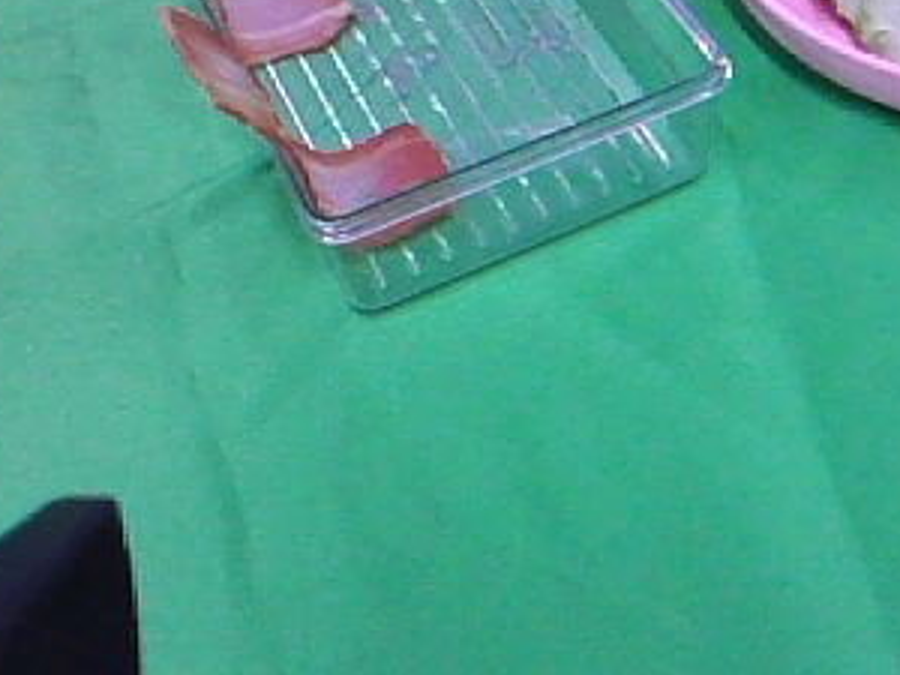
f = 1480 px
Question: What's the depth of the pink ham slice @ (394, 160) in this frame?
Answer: about 476 mm

